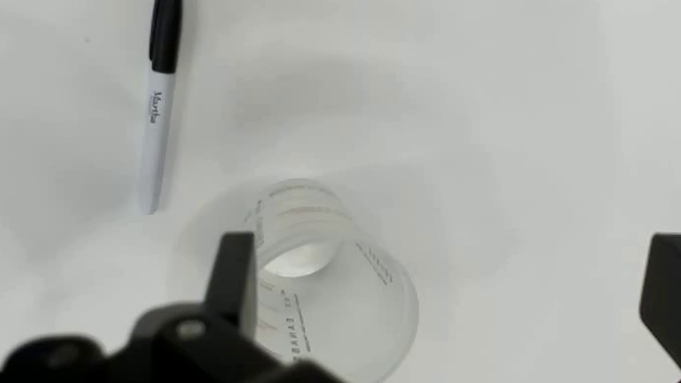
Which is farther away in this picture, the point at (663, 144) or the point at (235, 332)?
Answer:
The point at (663, 144)
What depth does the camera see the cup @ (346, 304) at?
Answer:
17.9 inches
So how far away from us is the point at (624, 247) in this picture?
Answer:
20.1 inches
